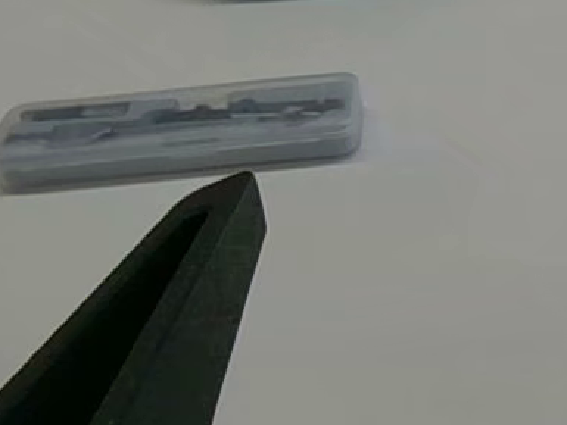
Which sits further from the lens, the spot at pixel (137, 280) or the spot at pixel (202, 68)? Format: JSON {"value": "spot at pixel (202, 68)"}
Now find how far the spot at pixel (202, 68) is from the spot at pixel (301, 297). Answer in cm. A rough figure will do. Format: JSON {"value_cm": 16}
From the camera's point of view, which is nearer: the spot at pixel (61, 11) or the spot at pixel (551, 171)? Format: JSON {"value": "spot at pixel (551, 171)"}
